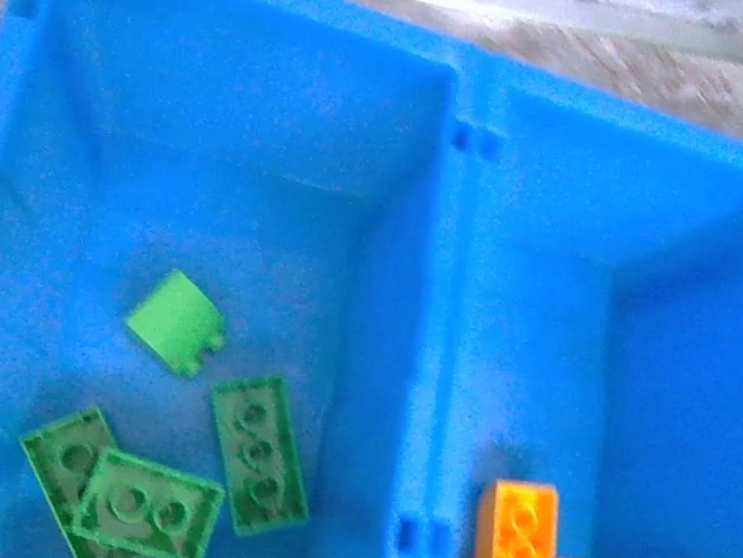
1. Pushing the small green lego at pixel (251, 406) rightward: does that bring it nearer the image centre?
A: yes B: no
A: yes
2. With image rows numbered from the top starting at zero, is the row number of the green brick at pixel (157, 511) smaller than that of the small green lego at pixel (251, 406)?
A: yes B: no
B: no
